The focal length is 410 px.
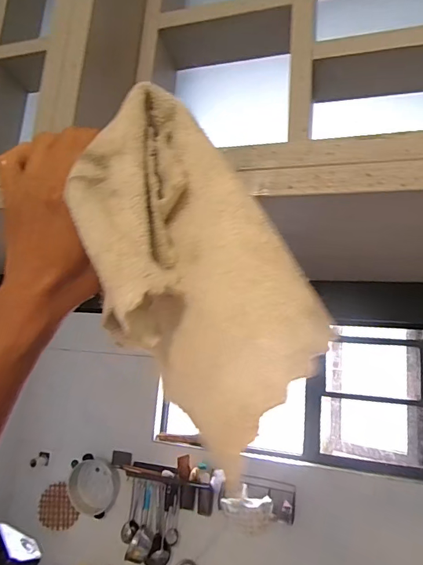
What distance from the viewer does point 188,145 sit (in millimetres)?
216

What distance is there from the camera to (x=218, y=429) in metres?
2.507

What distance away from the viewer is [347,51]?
0.362 metres

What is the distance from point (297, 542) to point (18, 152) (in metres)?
2.356

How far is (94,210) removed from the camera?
0.631ft

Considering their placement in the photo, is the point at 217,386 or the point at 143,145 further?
the point at 217,386

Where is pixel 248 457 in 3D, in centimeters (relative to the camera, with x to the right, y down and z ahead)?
(19.0, 91.4, 216.9)

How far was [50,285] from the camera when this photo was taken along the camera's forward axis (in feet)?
0.796

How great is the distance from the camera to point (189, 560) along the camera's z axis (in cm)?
213.9

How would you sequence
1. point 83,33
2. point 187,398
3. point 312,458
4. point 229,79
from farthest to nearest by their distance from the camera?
point 187,398 > point 312,458 > point 229,79 > point 83,33

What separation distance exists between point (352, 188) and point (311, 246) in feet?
0.811

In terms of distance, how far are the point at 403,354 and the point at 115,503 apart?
179.6cm

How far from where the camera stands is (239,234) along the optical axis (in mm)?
172

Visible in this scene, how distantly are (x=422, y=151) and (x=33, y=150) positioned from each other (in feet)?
0.783

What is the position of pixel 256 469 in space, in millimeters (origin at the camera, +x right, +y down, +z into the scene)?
(231, 971, 2157)

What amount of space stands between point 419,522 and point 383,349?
0.829 m

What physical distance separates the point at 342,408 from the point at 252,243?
2.499 meters

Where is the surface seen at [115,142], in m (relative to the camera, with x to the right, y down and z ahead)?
(-0.050, -0.072, 0.210)

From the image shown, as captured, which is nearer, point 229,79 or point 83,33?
point 83,33

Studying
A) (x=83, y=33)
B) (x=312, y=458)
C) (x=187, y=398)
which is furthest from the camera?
(x=187, y=398)

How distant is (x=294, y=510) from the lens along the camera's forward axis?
7.013 feet

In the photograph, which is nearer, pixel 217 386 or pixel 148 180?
pixel 148 180

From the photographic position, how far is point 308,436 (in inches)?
88.30
